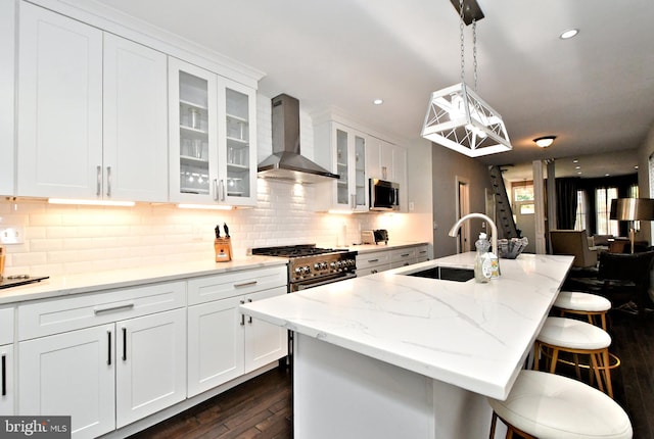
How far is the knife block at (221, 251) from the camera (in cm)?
255.5
